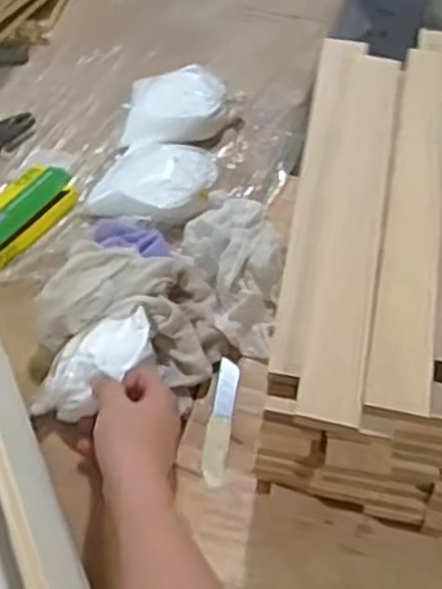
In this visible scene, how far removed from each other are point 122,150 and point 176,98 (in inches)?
3.18

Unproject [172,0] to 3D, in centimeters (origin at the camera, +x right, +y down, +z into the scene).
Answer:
(-6.4, -38.7, 102.4)

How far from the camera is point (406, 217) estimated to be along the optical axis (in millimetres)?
588

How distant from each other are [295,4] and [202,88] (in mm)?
265

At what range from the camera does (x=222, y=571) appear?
600mm

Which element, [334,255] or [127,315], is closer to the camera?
[334,255]

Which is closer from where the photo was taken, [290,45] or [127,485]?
[127,485]

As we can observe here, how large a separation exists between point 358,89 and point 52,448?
1.294 ft

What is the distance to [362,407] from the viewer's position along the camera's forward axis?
0.503m

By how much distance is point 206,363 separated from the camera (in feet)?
2.250

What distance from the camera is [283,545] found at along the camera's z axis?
0.620m

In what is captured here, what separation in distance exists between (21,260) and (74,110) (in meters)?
0.232

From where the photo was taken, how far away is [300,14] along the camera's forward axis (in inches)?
39.99

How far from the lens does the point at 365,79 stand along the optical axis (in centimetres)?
67.7

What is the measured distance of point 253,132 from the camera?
87.7 cm

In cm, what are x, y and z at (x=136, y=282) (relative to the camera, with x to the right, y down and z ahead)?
(-7.5, -1.1, 70.0)

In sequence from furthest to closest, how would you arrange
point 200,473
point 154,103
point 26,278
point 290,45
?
1. point 290,45
2. point 154,103
3. point 26,278
4. point 200,473

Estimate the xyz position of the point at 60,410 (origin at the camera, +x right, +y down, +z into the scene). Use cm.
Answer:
(-13.4, 9.6, 66.9)

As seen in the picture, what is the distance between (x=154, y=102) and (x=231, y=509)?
0.439 m

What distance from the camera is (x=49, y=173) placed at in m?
0.809

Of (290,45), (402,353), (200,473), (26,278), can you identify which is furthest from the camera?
(290,45)

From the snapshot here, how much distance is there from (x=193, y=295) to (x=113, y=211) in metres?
0.135

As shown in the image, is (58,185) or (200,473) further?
(58,185)
